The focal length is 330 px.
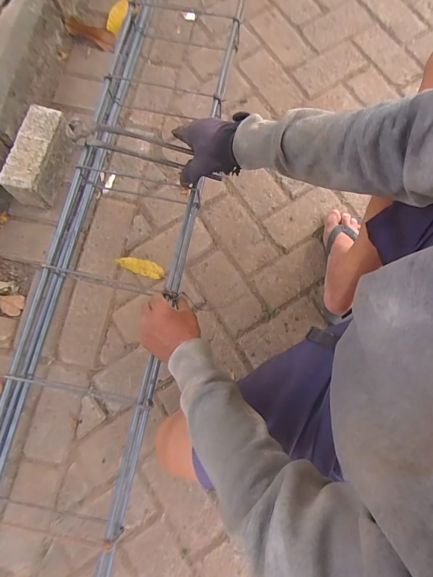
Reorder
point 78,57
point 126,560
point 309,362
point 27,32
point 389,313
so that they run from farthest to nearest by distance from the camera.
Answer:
point 78,57, point 27,32, point 126,560, point 309,362, point 389,313

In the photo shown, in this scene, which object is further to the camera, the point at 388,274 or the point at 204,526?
the point at 204,526

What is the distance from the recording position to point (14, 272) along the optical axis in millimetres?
769

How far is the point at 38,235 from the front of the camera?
0.766 metres

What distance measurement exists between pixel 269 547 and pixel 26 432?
2.096 feet

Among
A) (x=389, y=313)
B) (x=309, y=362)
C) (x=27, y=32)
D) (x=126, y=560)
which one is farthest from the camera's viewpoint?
(x=27, y=32)

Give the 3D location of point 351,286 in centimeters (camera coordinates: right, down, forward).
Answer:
(26.6, -0.3, 64.7)

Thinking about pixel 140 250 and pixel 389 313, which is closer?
pixel 389 313

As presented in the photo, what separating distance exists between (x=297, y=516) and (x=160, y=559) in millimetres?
570

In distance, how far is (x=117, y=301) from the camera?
757 millimetres

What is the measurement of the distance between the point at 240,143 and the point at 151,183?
39.4cm

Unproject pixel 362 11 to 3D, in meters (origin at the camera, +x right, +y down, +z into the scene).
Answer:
(0.396, -0.755, 0.895)

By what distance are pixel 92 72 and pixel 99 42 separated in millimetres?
80

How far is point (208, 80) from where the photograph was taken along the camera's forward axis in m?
0.842

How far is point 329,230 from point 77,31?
2.612ft

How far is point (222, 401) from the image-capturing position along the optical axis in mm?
413

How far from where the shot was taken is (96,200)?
79.3cm

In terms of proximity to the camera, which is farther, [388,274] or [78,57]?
[78,57]

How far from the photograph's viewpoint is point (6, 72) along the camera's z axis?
71.0cm

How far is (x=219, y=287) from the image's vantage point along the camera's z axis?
0.768 metres

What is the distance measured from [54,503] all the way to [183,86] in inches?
39.90

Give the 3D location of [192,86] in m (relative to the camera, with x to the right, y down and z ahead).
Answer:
(-0.063, -0.531, 0.865)

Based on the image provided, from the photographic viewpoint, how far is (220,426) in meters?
0.393
